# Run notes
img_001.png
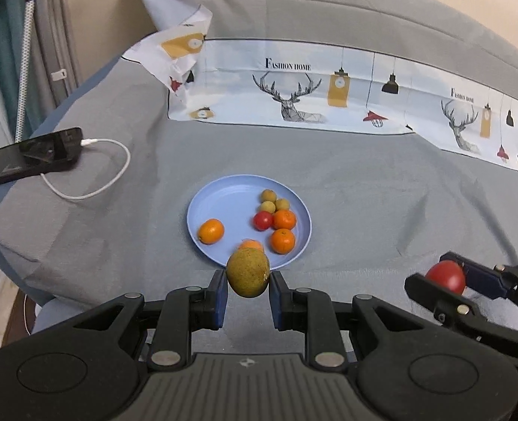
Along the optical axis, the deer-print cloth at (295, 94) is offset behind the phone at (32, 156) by 46.8 cm.
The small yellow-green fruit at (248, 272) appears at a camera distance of 13.4 cm.
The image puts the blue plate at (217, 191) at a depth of 47.3 cm.
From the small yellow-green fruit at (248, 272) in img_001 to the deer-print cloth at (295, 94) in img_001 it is 70.4 cm.
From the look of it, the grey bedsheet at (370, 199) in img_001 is 52.0 cm from the camera.
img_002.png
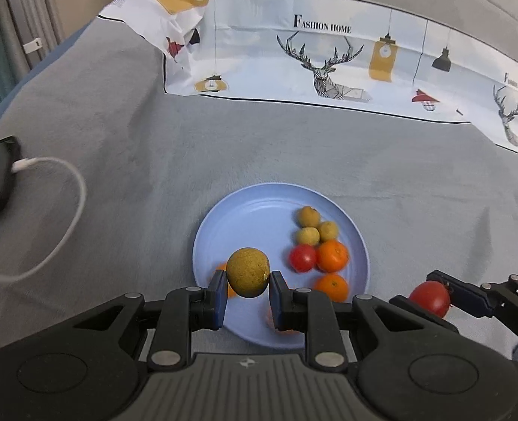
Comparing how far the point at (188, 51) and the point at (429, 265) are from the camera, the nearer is the point at (429, 265).
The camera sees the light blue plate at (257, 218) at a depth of 33.0 cm.
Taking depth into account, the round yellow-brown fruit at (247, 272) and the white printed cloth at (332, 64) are 56.6 cm apart.
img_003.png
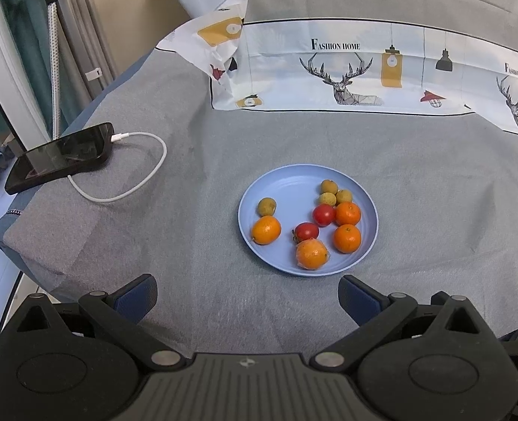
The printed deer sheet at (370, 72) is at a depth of 62.0 cm.
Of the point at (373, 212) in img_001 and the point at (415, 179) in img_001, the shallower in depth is the point at (373, 212) in img_001.
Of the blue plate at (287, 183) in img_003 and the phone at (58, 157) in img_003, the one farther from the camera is the blue plate.
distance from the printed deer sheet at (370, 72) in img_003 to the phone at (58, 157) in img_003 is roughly 70.1 cm
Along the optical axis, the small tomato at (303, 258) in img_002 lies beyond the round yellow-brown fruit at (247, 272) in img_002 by 15.6 cm.
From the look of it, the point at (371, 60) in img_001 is 65.8 cm from the camera.
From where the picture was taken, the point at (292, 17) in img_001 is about 59.5 cm away.
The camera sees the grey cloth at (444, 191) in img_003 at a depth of 40.8 cm.
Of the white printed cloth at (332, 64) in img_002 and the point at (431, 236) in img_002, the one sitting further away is the white printed cloth at (332, 64) in img_002.
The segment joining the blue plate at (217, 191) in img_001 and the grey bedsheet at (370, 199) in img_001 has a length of 29.6 cm.
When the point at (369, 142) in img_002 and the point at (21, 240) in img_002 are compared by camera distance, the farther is the point at (369, 142) in img_002.
